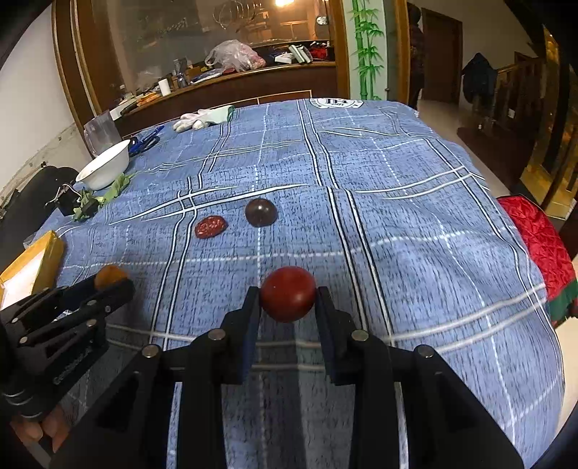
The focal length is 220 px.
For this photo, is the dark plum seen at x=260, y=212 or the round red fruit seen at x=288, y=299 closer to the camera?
The round red fruit, it seems.

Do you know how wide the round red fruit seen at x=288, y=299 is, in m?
Best guess: 0.028 m.

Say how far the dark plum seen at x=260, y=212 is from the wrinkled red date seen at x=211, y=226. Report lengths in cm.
I'd say 4.8 cm.

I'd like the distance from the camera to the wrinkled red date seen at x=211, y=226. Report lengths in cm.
19.5 cm from the camera.

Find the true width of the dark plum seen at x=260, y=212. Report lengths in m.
Something like 0.028 m.

